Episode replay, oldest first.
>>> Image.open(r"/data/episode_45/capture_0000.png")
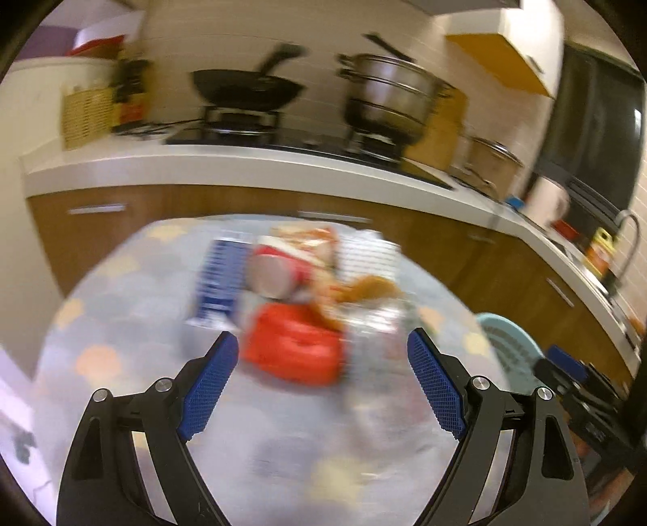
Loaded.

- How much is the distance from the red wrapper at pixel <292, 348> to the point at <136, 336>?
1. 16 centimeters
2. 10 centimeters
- 1.
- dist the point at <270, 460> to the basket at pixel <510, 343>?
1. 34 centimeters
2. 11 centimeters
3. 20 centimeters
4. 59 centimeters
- 4.
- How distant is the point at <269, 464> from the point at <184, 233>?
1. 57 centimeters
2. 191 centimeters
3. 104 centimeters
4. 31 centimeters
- 4.
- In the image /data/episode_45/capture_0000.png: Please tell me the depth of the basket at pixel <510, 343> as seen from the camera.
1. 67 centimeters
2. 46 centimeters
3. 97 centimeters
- 2.
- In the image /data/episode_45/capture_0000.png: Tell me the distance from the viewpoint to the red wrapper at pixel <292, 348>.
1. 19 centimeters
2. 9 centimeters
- 1.
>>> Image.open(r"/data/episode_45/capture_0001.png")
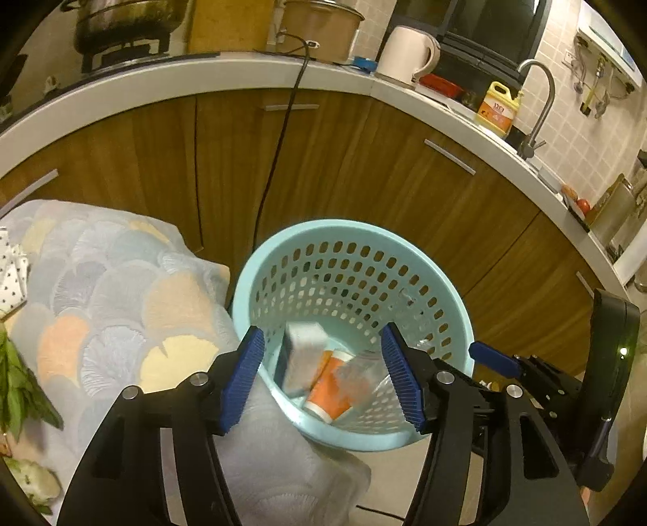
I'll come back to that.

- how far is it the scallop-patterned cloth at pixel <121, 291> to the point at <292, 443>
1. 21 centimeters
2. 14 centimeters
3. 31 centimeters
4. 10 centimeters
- 2.
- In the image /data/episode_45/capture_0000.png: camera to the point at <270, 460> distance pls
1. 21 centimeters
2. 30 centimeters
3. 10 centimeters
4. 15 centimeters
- 4.
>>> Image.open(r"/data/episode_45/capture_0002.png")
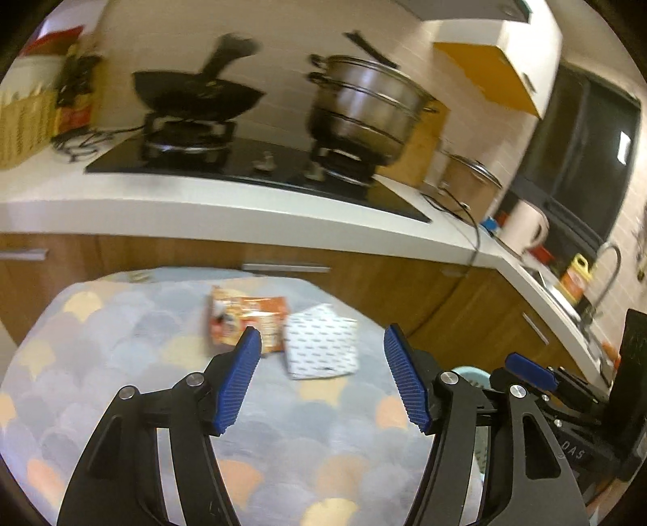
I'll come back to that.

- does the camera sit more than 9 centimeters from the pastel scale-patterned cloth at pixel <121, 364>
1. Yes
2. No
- 1.
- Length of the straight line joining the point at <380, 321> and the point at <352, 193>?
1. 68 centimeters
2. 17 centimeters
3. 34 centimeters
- 3.
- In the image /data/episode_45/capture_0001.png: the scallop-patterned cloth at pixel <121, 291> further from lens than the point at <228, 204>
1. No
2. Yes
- 1.
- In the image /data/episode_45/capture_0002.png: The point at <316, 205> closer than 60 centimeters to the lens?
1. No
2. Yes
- 2.
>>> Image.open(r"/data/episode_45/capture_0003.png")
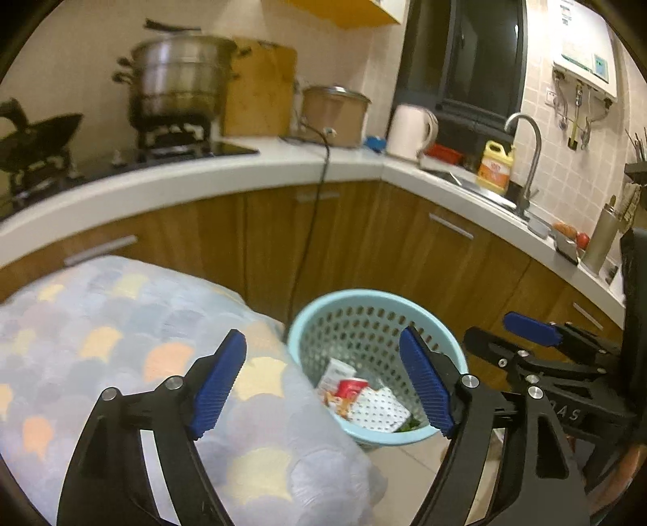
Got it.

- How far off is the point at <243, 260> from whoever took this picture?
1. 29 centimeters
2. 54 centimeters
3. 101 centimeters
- 2.
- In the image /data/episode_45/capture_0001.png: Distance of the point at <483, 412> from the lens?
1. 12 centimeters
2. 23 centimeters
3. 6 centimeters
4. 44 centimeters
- 3.
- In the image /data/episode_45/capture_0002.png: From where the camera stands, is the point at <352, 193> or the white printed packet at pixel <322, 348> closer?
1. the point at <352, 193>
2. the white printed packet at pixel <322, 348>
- 2.
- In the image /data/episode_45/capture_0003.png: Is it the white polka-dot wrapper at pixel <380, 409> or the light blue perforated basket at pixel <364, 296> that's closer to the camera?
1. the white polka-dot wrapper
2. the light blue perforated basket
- 1.
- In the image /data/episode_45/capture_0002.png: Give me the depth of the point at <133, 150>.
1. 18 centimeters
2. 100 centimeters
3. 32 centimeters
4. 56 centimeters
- 3.
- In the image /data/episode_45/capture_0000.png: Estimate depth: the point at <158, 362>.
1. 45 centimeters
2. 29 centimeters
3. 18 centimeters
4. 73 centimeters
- 3.
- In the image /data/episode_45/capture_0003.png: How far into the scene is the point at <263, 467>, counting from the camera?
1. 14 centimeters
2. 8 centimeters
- 1.
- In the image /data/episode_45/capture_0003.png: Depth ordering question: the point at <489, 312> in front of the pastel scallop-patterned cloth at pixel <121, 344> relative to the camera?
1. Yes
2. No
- 2.
